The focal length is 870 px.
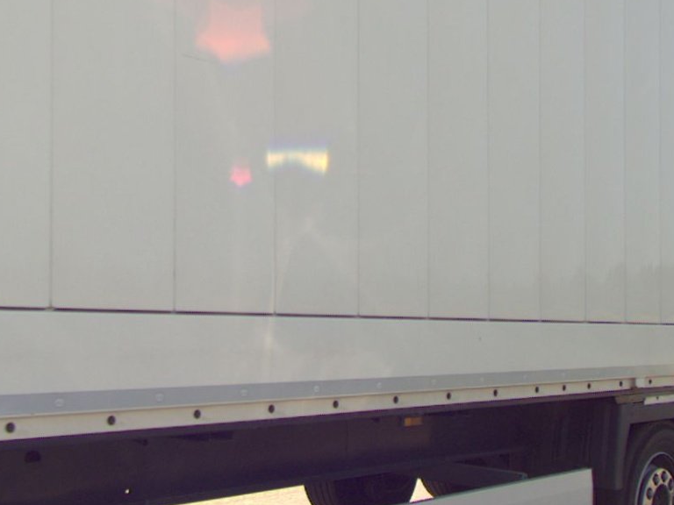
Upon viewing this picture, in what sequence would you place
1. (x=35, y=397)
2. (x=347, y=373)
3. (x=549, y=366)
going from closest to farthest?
(x=35, y=397), (x=347, y=373), (x=549, y=366)

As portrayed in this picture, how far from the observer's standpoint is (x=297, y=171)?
9.75 ft

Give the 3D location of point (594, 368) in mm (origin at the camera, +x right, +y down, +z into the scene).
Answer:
(1205, 533, 4243)

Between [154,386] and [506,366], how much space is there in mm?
1745

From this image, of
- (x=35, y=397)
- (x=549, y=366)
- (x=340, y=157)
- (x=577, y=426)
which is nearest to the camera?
(x=35, y=397)

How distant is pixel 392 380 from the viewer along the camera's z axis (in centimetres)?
302

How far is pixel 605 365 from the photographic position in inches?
169

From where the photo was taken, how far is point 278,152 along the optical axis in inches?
114

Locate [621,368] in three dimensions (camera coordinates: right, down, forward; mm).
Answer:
(1387, 556, 4430)

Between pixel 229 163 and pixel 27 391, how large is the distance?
3.27 feet

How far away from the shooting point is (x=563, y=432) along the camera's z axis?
5.10 metres

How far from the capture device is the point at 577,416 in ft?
15.8

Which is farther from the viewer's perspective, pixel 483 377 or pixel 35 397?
pixel 483 377

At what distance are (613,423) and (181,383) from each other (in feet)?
9.65

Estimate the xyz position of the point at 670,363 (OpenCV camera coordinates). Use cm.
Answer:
(178, 58, 487)

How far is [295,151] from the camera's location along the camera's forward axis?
295cm

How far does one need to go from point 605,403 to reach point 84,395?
3.30 metres

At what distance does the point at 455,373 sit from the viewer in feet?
11.0

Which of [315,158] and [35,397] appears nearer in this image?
[35,397]

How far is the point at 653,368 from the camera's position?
479 cm

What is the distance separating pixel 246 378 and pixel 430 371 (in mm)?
897

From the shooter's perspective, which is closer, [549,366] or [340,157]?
[340,157]

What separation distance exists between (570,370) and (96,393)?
253cm
